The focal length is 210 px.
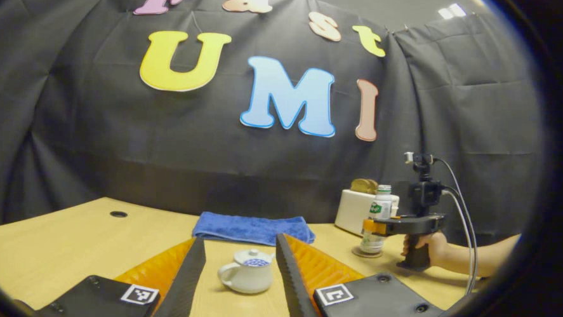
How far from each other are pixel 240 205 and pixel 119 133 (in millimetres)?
537

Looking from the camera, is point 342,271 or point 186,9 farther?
point 186,9

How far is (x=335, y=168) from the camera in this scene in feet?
2.632

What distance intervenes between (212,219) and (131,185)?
0.345 meters

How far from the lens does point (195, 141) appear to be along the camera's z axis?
2.104ft

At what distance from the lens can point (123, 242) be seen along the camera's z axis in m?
0.317

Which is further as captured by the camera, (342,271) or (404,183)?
(404,183)

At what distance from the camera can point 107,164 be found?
21.14 inches

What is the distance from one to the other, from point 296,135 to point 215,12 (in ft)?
2.557

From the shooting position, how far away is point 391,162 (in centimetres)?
89.8

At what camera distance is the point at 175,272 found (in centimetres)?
8.6

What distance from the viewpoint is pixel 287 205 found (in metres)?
0.744

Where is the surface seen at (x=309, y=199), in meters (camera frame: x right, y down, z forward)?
(0.112, 0.180, 0.770)

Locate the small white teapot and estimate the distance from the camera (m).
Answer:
(247, 272), 0.272 m

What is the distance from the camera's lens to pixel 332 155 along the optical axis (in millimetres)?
799

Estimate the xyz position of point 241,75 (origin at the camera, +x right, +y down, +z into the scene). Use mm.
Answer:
(-140, -358, 703)

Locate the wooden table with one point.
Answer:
(72, 248)

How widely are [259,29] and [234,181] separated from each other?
2.516ft

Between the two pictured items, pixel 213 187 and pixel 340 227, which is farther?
pixel 340 227
